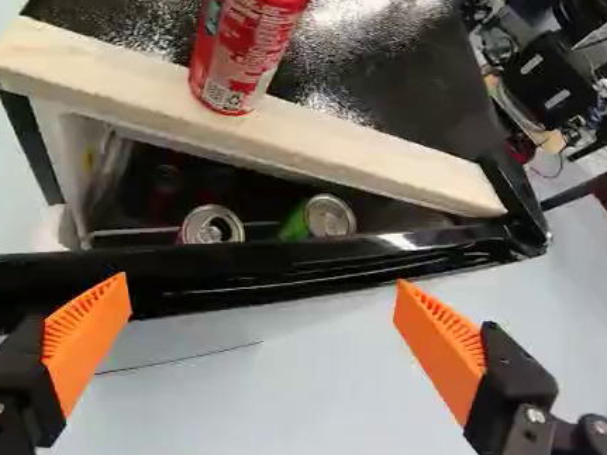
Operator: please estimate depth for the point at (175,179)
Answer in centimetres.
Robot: 54.9 cm
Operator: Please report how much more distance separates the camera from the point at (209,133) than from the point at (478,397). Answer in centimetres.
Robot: 11.8 cm
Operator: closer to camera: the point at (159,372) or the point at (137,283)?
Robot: The point at (137,283)
